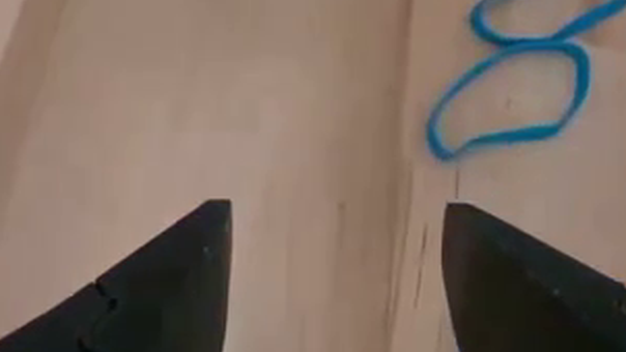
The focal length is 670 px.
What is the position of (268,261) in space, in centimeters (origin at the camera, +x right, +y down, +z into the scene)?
(-1.4, 2.7, 21.4)

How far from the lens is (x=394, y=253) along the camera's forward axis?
0.732 feet

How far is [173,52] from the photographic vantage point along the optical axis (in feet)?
0.76

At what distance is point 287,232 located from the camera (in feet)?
0.72

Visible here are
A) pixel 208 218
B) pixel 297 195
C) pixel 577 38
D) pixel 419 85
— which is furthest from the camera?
pixel 577 38

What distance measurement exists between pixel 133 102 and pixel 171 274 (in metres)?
0.16

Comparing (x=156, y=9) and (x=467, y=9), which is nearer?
(x=156, y=9)

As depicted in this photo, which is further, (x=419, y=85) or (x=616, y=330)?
(x=419, y=85)

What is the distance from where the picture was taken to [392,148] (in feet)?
0.77

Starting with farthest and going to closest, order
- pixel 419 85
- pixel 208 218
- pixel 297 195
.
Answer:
pixel 419 85, pixel 297 195, pixel 208 218

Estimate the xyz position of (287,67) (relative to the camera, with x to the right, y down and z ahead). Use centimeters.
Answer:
(-1.0, -3.9, 23.8)

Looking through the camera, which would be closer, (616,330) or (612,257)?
(616,330)

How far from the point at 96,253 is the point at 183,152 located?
0.138 feet

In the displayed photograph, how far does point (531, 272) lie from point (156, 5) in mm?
191

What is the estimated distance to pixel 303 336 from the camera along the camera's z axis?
8.24 inches

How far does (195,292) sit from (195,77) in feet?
0.52

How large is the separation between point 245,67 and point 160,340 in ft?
0.58

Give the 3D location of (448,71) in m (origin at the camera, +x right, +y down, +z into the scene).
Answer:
(0.050, -0.039, 0.250)

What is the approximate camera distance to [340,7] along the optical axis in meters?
0.25

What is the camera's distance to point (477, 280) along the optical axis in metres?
0.09

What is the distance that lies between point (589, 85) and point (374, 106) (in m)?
0.09

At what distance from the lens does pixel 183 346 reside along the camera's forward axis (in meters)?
0.07

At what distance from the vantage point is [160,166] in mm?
217
